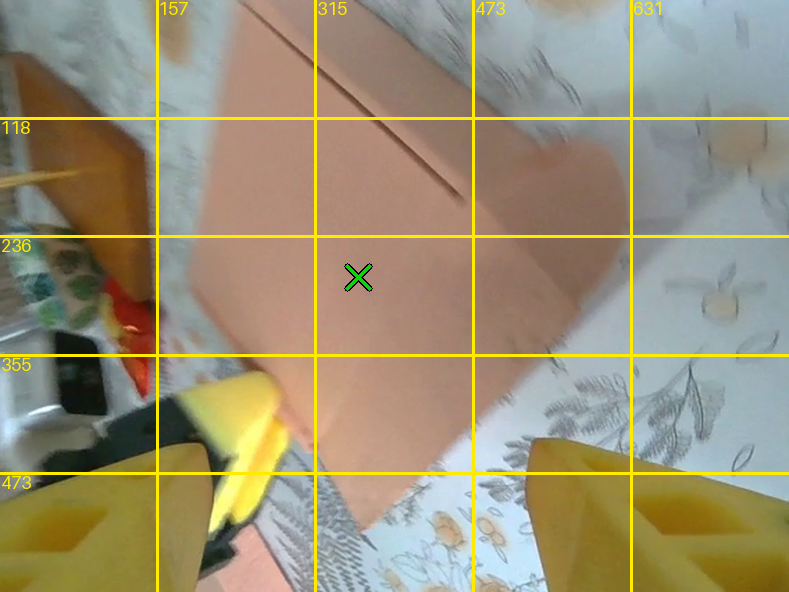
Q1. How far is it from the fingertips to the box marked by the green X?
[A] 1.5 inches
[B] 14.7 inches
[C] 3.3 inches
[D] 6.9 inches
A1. [C]

